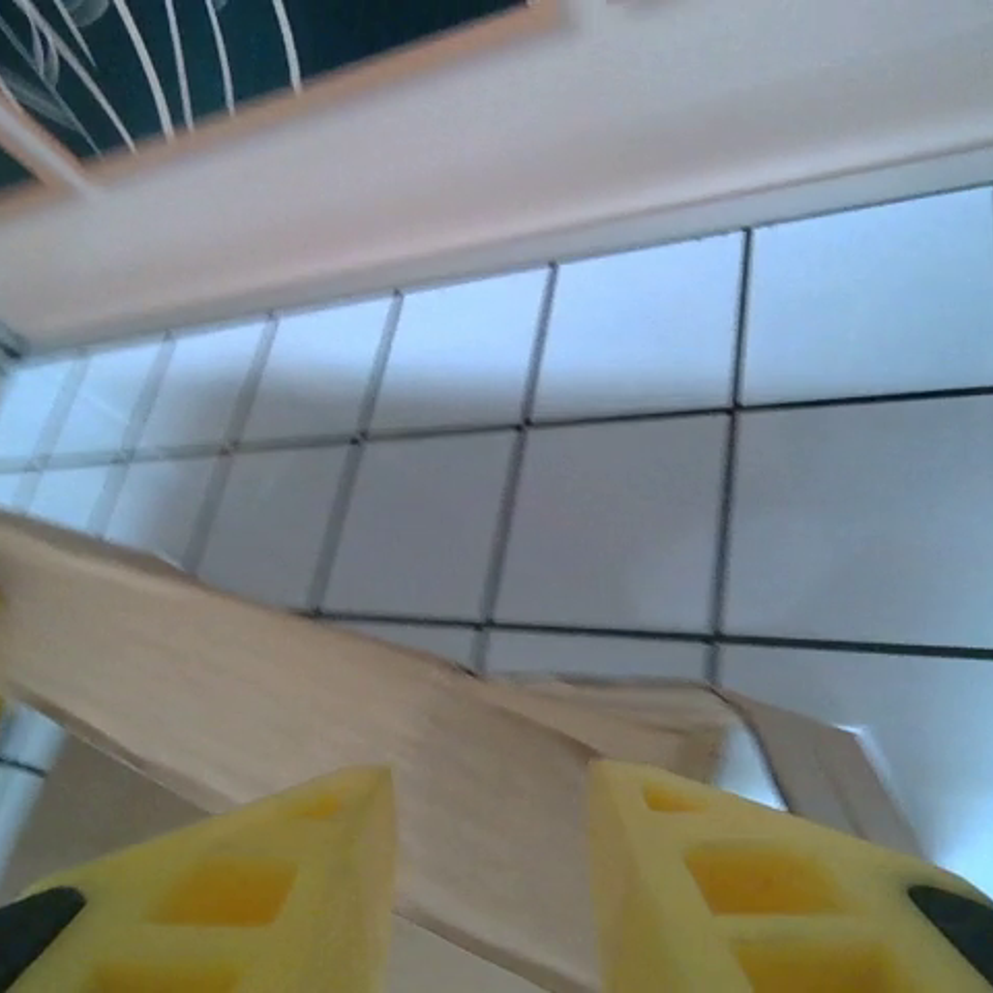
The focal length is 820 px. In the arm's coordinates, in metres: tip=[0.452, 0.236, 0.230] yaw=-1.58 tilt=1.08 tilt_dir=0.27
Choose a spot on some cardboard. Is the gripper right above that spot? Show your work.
Cardboard: at (228, 698)
Where the gripper would land: (802, 930)
Gap right in the image ≈ -0.094 m
Gap up in the image ≈ 0.042 m
Image right, in the arm's axes = (cos(yaw), sin(yaw)) = (cos(-1.58), sin(-1.58)) = (-0.009, -1.000)
Image up, in the arm's axes = (-sin(yaw), cos(yaw)) = (1.000, -0.009)
Move = gap right * image right + gap up * image up = -0.094 * (-0.009, -1.000) + 0.042 * (1.000, -0.009) = (0.043, 0.094) m
Target = tip + move = (0.452, 0.236) + (0.043, 0.094) = (0.495, 0.330) m
Length of the move = sqrt(0.043^2 + 0.094^2) = 0.103 m
Lined up (within 0.02 m)? 0.103 >= 0.02, so no
